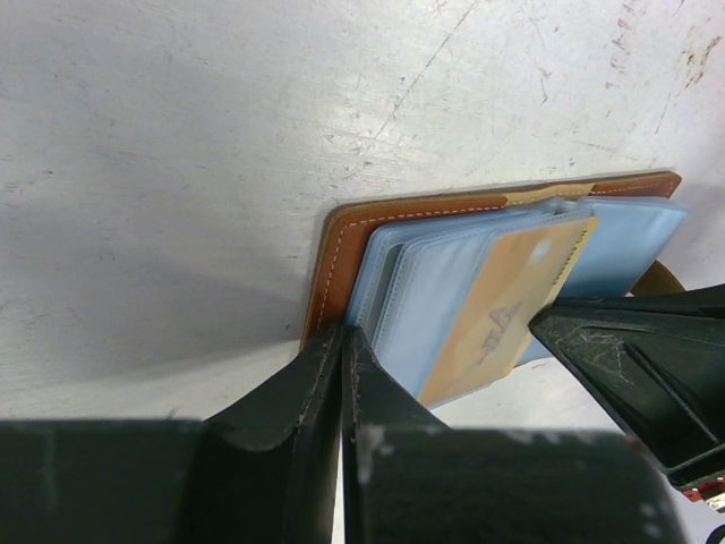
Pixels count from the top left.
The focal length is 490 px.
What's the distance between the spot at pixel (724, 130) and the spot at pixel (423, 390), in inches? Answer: Best guess: 6.3 inches.
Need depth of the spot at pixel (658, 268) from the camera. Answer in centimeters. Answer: It's roughly 22.8 centimeters from the lens.
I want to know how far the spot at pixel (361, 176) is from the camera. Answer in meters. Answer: I'd estimate 0.119 meters.
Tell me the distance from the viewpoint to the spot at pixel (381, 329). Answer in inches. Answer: The camera is 5.9 inches from the spot at pixel (381, 329).
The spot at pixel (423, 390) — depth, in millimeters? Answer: Approximately 188 millimeters.
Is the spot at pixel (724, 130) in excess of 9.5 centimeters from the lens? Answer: yes
